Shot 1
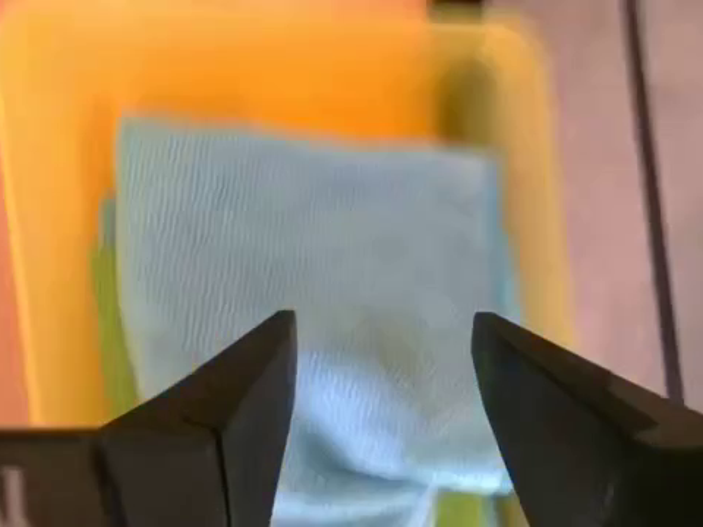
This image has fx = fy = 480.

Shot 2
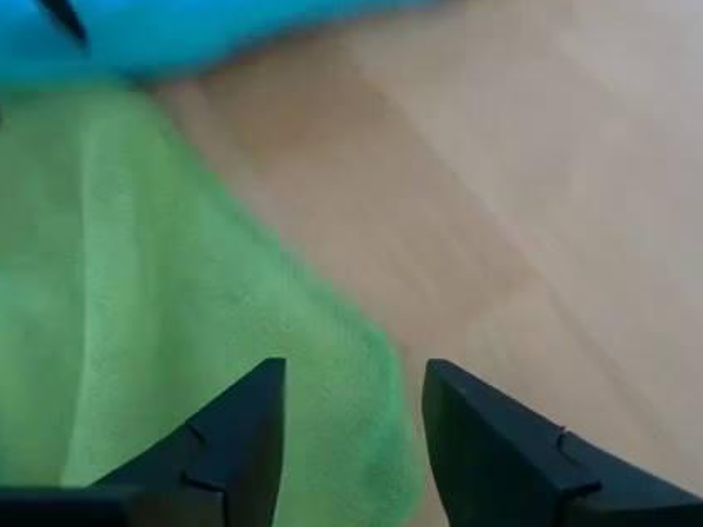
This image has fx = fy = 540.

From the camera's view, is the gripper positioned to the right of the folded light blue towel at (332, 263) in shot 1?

Yes

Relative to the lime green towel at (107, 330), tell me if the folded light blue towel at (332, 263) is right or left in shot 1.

right

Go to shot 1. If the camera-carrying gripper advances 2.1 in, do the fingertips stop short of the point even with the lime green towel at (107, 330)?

Yes

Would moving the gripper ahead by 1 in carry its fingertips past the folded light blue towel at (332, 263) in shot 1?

No

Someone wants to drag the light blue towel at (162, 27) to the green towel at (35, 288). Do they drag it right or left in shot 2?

left

